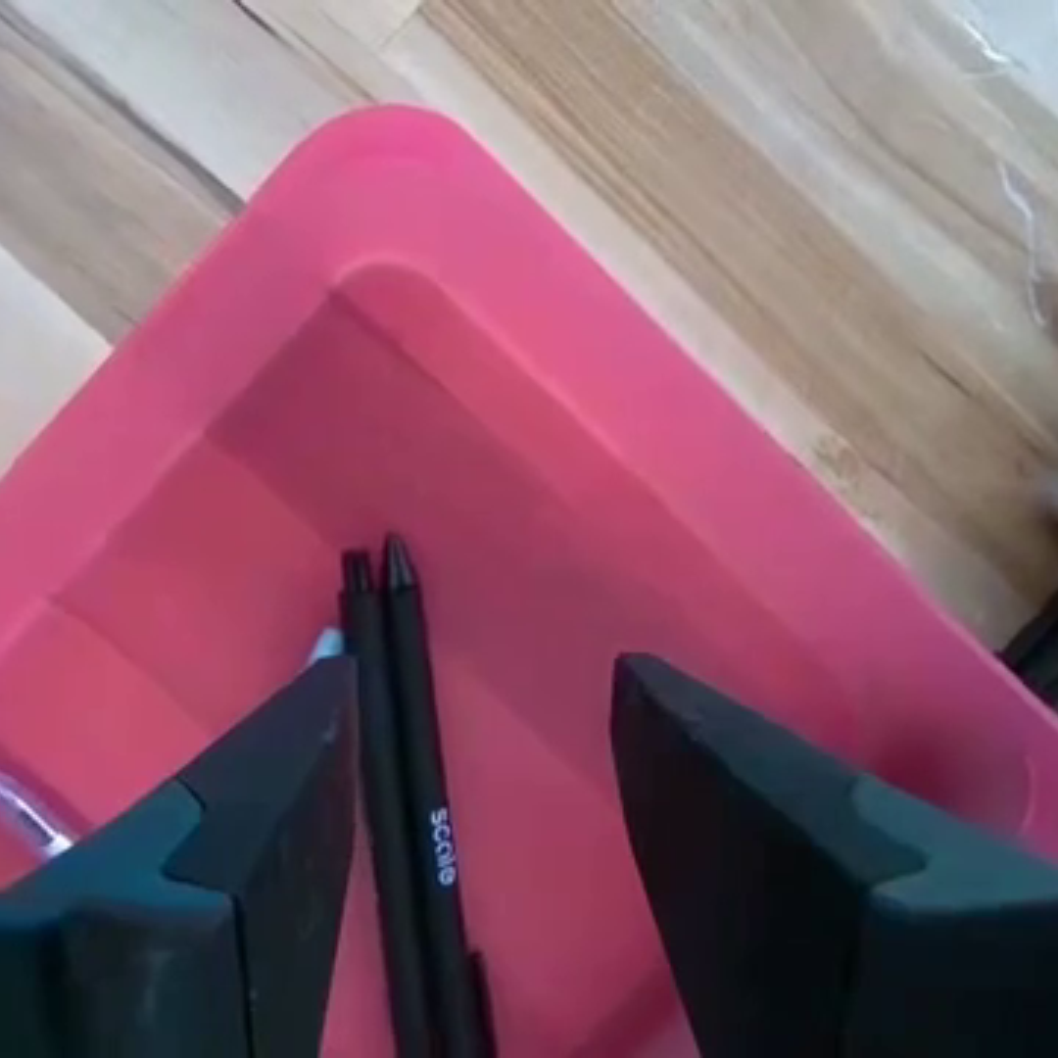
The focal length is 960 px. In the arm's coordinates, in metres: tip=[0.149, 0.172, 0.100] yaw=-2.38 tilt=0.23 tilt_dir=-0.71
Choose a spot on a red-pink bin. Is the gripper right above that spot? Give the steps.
Red-pink bin: pixel (686, 636)
Spot straight below the gripper: (465, 550)
Error right in the picture ≈ 0.052 m
Error up in the picture ≈ -0.021 m
Picture right, in the arm's axes = (cos(yaw), sin(yaw)) = (cos(-2.38), sin(-2.38)) = (-0.724, -0.690)
Picture up, in the arm's axes = (-sin(yaw), cos(yaw)) = (0.690, -0.724)
Move = error right * picture right + error up * picture up = 0.052 * (-0.724, -0.690) + (-0.021) * (0.690, -0.724) = (-0.052, -0.021) m
Target = tip + move = (0.149, 0.172) + (-0.052, -0.021) = (0.097, 0.151) m
Distance to move = sqrt((-0.052)^2 + (-0.021)^2) = 0.056 m
Lined up (within 0.02 m)? 0.056 >= 0.02, so no
